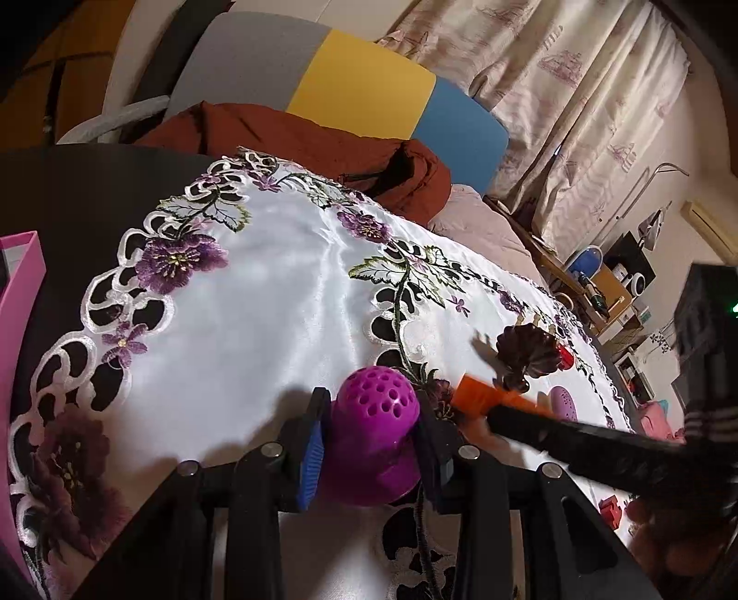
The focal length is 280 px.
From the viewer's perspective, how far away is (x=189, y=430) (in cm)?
9.1

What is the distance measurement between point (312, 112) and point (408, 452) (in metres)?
0.845

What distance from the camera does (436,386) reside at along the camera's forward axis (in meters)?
0.172

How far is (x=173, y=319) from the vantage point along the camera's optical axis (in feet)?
0.385

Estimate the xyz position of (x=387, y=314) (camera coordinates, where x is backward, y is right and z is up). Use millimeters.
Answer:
(-201, 15, 6)

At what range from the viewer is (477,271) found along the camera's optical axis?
382 millimetres

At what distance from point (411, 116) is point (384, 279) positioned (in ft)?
2.499

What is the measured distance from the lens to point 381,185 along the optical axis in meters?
0.594

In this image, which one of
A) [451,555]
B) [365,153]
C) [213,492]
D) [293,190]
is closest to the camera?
[213,492]

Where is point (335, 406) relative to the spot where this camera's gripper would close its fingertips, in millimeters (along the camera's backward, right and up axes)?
(33, -11, 5)

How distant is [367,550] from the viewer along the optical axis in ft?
0.302

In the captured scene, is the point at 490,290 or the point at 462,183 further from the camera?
the point at 462,183

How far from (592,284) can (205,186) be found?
210.3cm

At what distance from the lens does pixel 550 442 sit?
9.0 cm

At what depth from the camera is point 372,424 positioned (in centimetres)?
8.6

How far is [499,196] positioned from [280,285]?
1326mm

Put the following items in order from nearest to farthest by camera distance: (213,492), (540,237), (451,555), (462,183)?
(213,492) < (451,555) < (462,183) < (540,237)

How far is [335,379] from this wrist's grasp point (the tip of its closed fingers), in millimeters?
23

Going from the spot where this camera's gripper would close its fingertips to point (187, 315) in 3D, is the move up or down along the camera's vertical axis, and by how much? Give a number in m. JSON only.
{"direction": "up", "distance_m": 0.038}

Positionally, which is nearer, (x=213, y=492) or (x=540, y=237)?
(x=213, y=492)

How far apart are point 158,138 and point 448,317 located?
70.3cm

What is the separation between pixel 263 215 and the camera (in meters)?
0.215

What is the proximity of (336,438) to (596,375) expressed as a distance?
1.896ft

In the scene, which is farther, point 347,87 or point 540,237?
point 540,237

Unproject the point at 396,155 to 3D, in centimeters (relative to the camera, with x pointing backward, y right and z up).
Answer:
(-59.9, 7.3, 40.4)

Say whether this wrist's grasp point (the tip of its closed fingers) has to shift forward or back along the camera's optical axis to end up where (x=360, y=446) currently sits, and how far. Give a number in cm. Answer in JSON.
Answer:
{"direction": "back", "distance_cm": 4.3}

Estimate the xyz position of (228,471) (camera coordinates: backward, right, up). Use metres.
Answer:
(-0.070, -0.042, -0.045)
